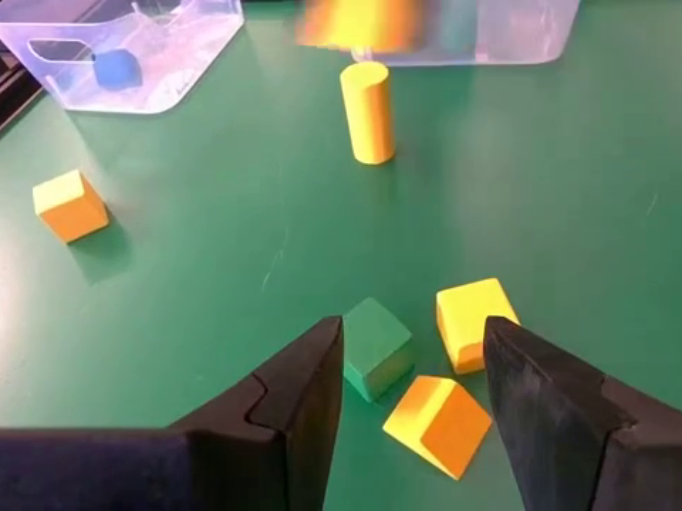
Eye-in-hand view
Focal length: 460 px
**Question:** Depth of pixel [199, 344] from the viewer?
**Answer:** I'd say 254 mm.

**Question:** Find the distance between pixel [304, 371] and the camera.
**Answer:** About 75 mm.

**Question:** How far is pixel [24, 127] from where the picture was taken?
**Answer:** It's roughly 433 mm from the lens.

